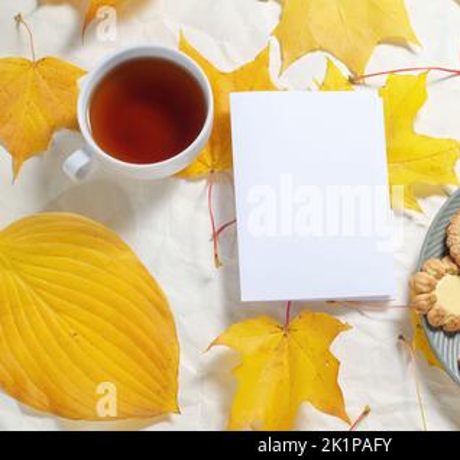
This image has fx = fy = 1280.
1. The white teacup at (106,159): how wide?
1. 86 mm
2. 185 mm
1
2. From the leaf stem at (411,70), how far is the yellow maple leaf at (405,141)?
1. 54 mm
2. 106 mm
1
3. Let me know the depth of the white teacup at (106,159).
1. 833 mm
2. 171 mm
3. 491 mm
4. 290 mm
1
4. What's the camera depth reading for the yellow maple leaf at (405,141)?
1. 563 mm
2. 223 mm
3. 894 mm
4. 355 mm
3
